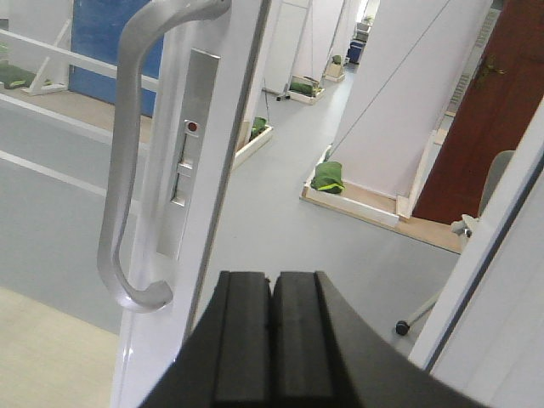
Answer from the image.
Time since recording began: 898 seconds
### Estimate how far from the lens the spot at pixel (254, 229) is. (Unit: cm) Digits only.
222

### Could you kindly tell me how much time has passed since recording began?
898 seconds have passed since recording began.

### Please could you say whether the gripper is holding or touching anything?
The dark gripper at the bottom of the photo does not appear to be holding anything, and no contact with anything is plain to see.

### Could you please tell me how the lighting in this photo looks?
Bright and fairly even.

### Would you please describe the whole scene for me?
A white-framed door with a curved grey metal handle stands in the foreground, opening onto a room or corridor with a pale grey floor. Beyond it are white partitions with wooden bases and green bundles resting on them, and a dark reddish-brown door is on the right. Part of a chair with a caster wheel is also visible near the right side.

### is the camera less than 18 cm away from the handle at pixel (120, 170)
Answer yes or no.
no

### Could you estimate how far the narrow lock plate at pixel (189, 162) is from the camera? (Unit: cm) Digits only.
40

